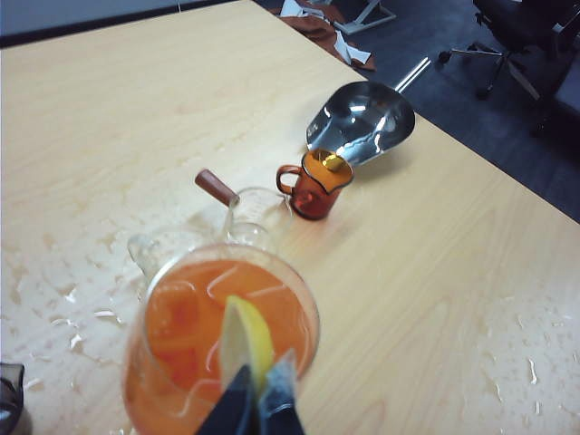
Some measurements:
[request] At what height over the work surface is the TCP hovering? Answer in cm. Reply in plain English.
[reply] The fingertips are 24.0cm off the work surface.
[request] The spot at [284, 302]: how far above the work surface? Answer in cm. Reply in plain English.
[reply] The spot at [284, 302] is 18.7cm above the work surface.
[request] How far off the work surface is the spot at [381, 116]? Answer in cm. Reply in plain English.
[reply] The spot at [381, 116] is 3.0cm above the work surface.
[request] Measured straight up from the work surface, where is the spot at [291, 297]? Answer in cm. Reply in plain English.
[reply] Relative to the work surface, the height of the spot at [291, 297] is 18.7cm.
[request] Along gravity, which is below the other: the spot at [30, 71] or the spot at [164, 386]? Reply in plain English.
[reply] Of the spot at [30, 71] and the spot at [164, 386], the spot at [30, 71] is lower.
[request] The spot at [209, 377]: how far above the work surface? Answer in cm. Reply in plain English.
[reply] The spot at [209, 377] is 18.4cm above the work surface.
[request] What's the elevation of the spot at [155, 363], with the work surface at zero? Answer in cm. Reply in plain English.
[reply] Relative to the work surface, the height of the spot at [155, 363] is 18.7cm.
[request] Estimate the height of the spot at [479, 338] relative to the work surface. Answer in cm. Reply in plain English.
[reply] The spot at [479, 338] is 0.0cm above the work surface.
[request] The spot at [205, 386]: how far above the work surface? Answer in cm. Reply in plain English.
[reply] Relative to the work surface, the height of the spot at [205, 386] is 18.5cm.
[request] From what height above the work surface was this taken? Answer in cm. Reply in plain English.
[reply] The camera is 33.5cm above the work surface.
